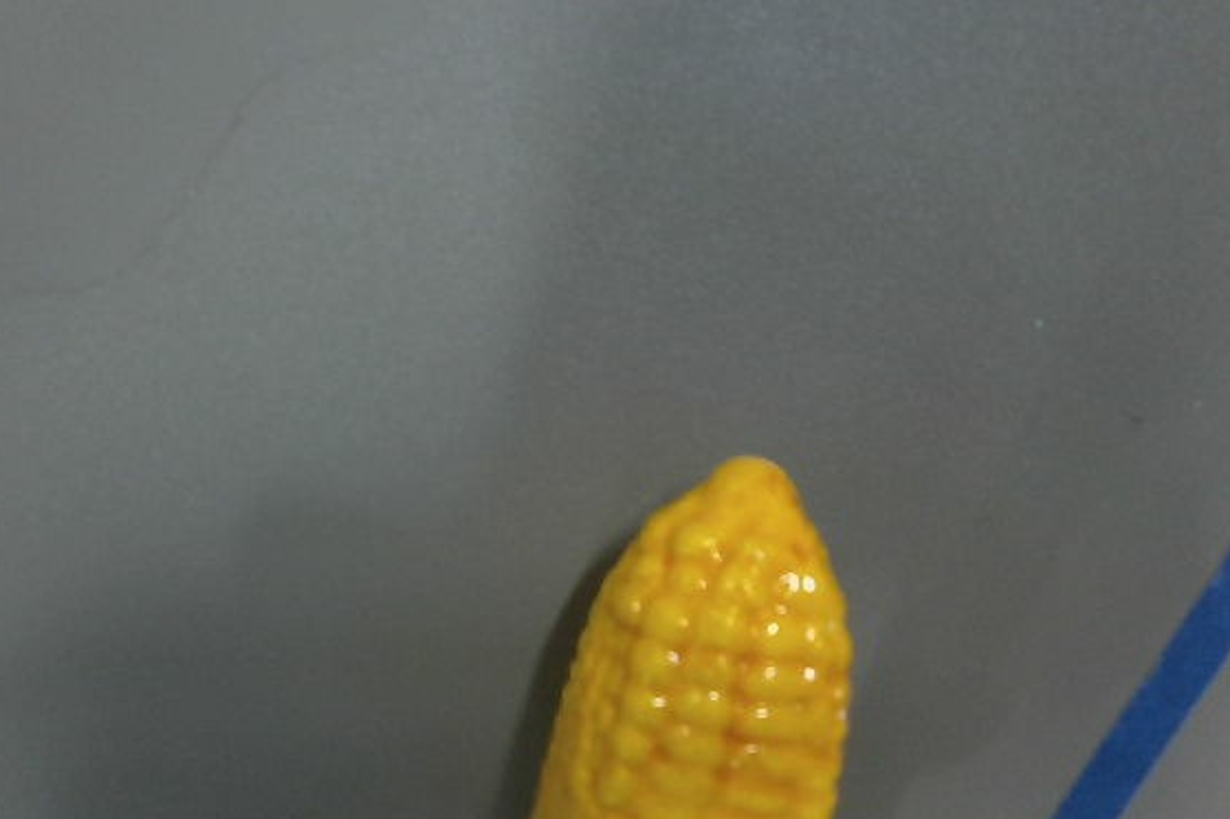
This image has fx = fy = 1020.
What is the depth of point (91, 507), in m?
0.153
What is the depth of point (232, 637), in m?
0.158
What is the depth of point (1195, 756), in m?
0.167
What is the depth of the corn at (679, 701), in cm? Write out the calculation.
Actual size ≈ 3.7 cm
Endpoints: (565, 682), (847, 730)
Size in pixels = √((847 − 565)² + (730 − 682)²) = 286 px
Depth = focal length × actual size / size in pixels = 1020 × 3.7 / 286 = 13.2 cm
